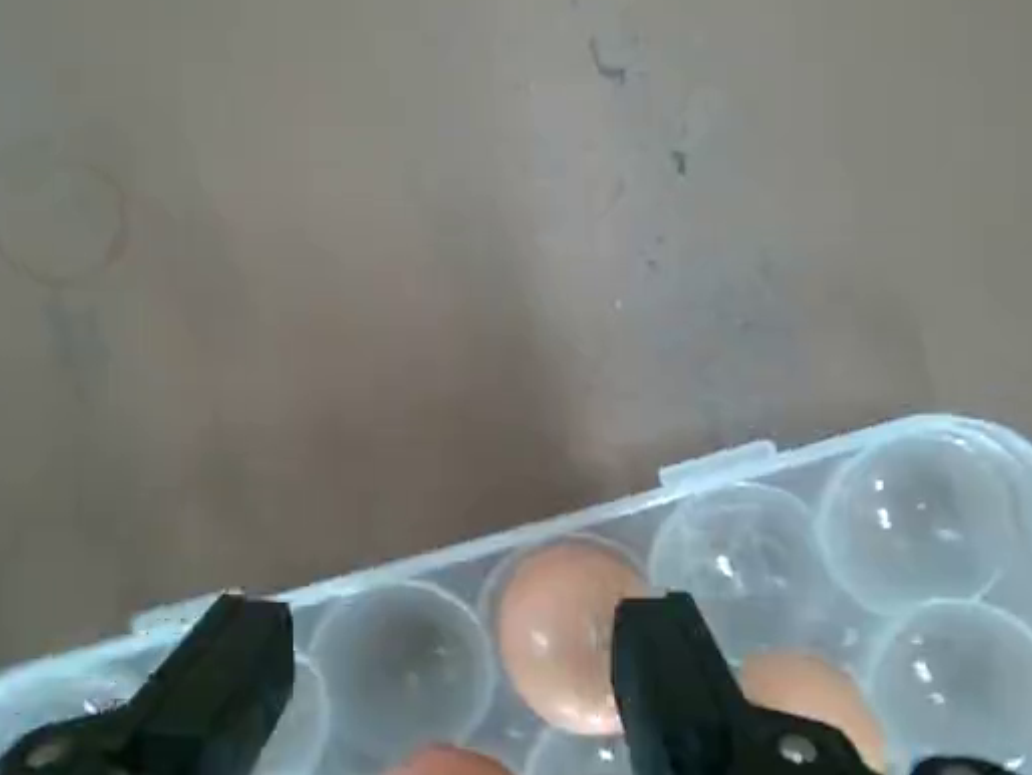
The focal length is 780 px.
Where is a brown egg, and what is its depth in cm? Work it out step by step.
Pixel: (563, 593)
Edges: (548, 721), (582, 543)
Apparent size = √((582 - 548)² + (721 - 543)²) = 181 px
Real size ≈ 4.4 cm
Distance = focal length × real size / apparent size = 780 × 4.4 / 181 = 19.0 cm
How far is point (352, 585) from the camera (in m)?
0.206
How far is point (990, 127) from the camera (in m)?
0.226
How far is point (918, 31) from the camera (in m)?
0.225
